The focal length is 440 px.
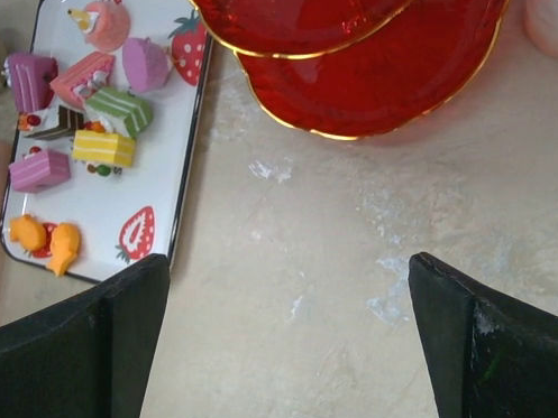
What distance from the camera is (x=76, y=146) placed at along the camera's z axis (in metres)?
0.49

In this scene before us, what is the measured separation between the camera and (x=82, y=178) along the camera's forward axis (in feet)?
1.71

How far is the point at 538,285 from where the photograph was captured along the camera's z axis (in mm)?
328

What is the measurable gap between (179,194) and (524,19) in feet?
1.11

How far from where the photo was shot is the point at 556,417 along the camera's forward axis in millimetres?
66

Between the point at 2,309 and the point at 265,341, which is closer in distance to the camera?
the point at 265,341

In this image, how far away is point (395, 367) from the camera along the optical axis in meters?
0.37

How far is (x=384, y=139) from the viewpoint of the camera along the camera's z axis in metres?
0.39

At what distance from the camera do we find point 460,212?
1.165 ft

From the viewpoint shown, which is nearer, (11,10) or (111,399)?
(111,399)

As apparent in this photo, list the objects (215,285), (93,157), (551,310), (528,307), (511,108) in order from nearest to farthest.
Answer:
(528,307) → (551,310) → (511,108) → (215,285) → (93,157)

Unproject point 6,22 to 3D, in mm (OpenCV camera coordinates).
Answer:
(-372, -254, 608)

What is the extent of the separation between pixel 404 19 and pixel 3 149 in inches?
19.31

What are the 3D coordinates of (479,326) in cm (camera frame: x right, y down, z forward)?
(4.3, 2.5, 9.2)

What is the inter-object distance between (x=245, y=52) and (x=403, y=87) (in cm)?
16.2

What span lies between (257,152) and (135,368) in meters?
0.33

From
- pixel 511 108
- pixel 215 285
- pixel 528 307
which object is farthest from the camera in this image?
pixel 215 285

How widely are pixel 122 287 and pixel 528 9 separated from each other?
34.3 centimetres

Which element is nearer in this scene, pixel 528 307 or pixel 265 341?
pixel 528 307

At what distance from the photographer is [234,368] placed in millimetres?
426

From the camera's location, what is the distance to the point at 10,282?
1.844 ft

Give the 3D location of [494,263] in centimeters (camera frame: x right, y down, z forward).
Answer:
(17.1, 4.4, 34.2)

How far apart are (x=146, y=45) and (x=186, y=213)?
17.3 cm
